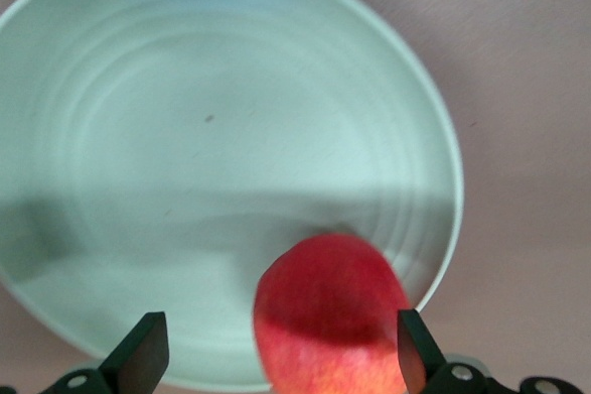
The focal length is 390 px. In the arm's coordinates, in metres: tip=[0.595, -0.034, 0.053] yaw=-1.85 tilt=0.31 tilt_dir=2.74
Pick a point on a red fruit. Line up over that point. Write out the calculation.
Red fruit: at (331, 322)
Going straight down, the gripper lands at: (283, 317)
Gap right in the image ≈ 0.020 m
Gap up in the image ≈ 0.002 m
Image right, in the arm's axes = (cos(yaw), sin(yaw)) = (cos(-1.85), sin(-1.85)) = (-0.276, -0.961)
Image up, in the arm's axes = (-sin(yaw), cos(yaw)) = (0.961, -0.276)
Move = gap right * image right + gap up * image up = 0.020 * (-0.276, -0.961) + 0.002 * (0.961, -0.276) = (-0.004, -0.020) m
Target = tip + move = (0.595, -0.034) + (-0.004, -0.020) = (0.591, -0.054) m
Length of the move = sqrt((-0.004)^2 + (-0.020)^2) = 0.02040 m
Lined up to begin with (within 0.02 m)? 0.02040 >= 0.02, so no
